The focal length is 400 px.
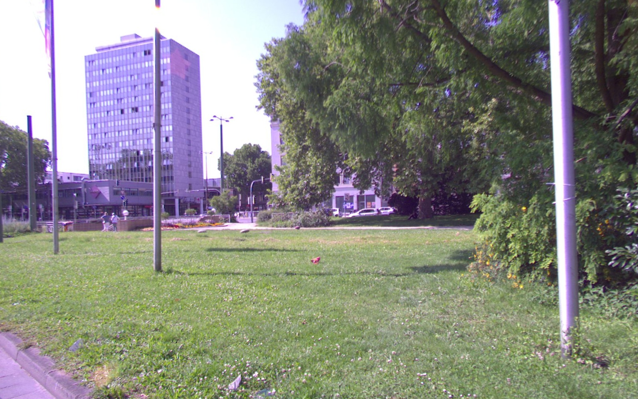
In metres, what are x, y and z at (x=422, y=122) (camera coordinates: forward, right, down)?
(12.53, 3.22, -2.32)

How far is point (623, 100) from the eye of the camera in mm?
8068

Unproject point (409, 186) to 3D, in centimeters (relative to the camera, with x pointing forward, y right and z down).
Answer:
(2591, 586, -80)

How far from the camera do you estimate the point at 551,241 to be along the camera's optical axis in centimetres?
515

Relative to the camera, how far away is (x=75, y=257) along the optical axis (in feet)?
39.2

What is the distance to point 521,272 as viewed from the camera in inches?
226

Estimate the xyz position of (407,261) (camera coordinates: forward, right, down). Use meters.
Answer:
(9.04, 2.01, 1.36)

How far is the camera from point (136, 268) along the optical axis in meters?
9.22

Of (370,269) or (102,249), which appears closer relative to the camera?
(370,269)

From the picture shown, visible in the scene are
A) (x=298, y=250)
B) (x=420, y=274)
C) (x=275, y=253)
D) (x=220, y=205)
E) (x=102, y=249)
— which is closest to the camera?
(x=420, y=274)

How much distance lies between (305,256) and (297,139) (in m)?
22.5

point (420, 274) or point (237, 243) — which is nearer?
point (420, 274)

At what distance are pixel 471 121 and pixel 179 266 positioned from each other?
21.5m

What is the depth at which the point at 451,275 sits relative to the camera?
23.1 feet

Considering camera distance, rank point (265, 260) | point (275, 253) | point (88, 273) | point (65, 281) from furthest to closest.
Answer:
1. point (275, 253)
2. point (265, 260)
3. point (88, 273)
4. point (65, 281)

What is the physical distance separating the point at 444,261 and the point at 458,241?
17.1 feet

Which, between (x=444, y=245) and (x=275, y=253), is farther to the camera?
(x=444, y=245)

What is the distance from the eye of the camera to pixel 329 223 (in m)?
32.2

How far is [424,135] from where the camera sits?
11.5m

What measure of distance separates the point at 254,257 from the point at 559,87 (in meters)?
8.51

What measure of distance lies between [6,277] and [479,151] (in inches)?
888

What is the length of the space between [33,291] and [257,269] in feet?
13.3

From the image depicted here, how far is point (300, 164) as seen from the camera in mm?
35350
